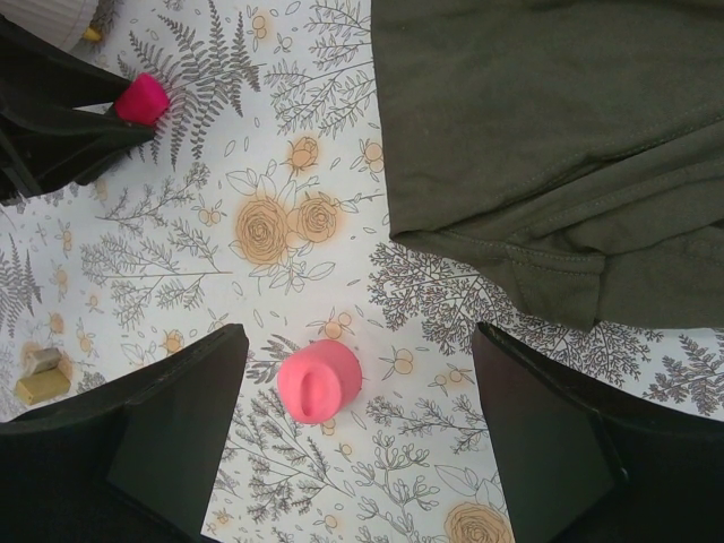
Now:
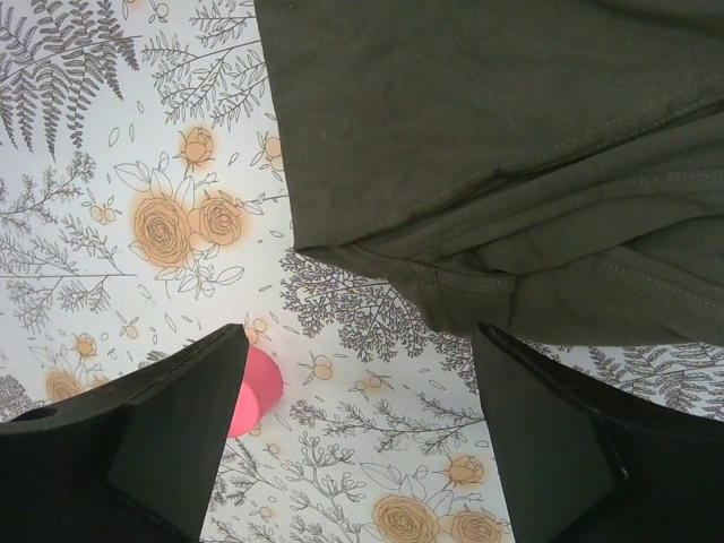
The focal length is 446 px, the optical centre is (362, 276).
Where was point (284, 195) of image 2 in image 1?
[380, 194]
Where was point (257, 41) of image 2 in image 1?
[366, 62]
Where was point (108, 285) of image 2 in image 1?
[204, 283]
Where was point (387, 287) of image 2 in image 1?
[473, 279]
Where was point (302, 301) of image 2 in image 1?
[388, 294]
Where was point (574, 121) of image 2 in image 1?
[661, 108]
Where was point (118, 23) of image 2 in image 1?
[247, 54]
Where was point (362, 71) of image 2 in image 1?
[463, 77]
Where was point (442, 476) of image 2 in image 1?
hidden
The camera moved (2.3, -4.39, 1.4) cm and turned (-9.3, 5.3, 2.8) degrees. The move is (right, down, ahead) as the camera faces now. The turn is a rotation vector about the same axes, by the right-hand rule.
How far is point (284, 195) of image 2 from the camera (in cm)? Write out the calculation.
Match in image 1: (380, 194)
Lens distortion: small
With the camera's turn undone = (380, 194) rotated by (9.3, -5.3, -2.8) degrees = (332, 116)
Shift in y = 116 − 195 = -79 px
Pixels from centre = 116 − 276 = -160 px
Depth = (focal length × move down − pixels from centre × move ahead) ÷ shift = (446 × (-4.39) − (-160) × 1.4) ÷ (-79) = (-1957.94 − (-224)) ÷ (-79) = -1733.94 ÷ (-79) = 21.9 cm
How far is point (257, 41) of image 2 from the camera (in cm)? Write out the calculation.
Match in image 1: (366, 62)
Lens distortion: small
With the camera's turn undone = (366, 62) rotated by (9.3, -5.3, -2.8) degrees = (309, -36)
Shift in y = -36 − 41 = -77 px
Pixels from centre = -36 − 276 = -312 px
Depth = (focal length × move down − pixels from centre × move ahead) ÷ shift = (446 × (-4.39) − (-312) × 1.4) ÷ (-77) = (-1957.94 − (-436.8)) ÷ (-77) = -1521.14 ÷ (-77) = 19.8 cm
